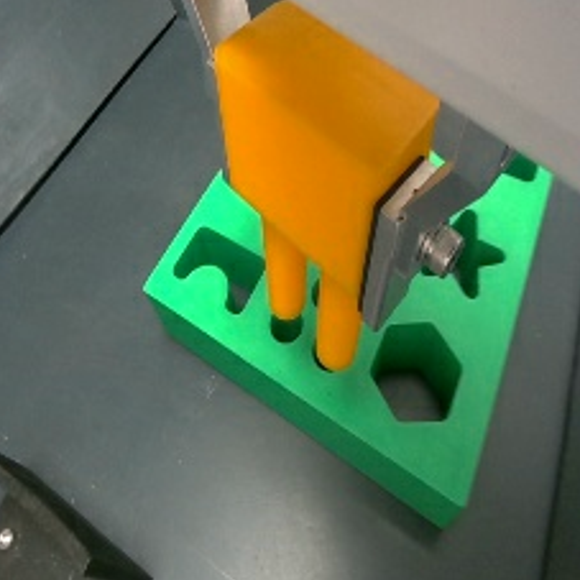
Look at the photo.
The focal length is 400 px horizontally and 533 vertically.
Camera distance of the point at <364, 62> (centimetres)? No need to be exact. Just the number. 13
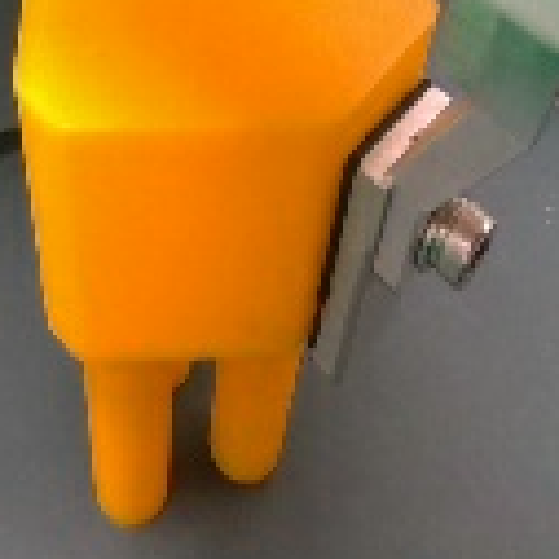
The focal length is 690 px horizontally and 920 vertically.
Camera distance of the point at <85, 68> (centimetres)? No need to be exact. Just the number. 10
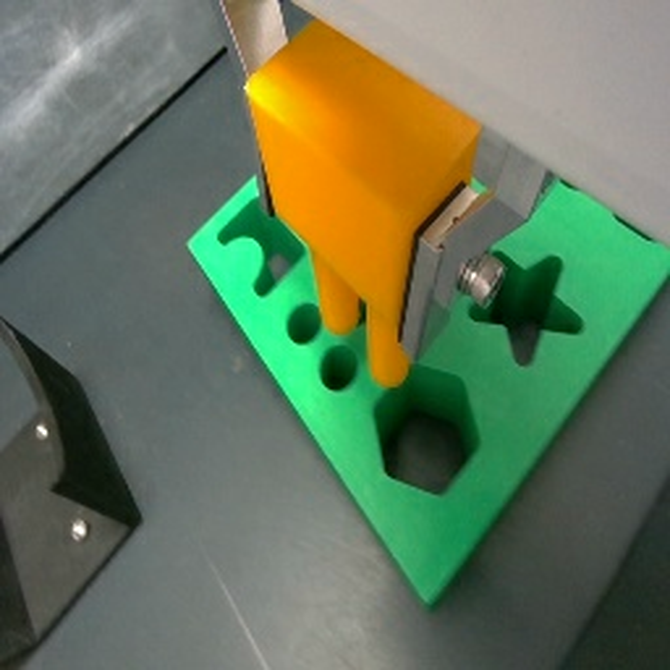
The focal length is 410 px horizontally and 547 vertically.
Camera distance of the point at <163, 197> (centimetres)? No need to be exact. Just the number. 39
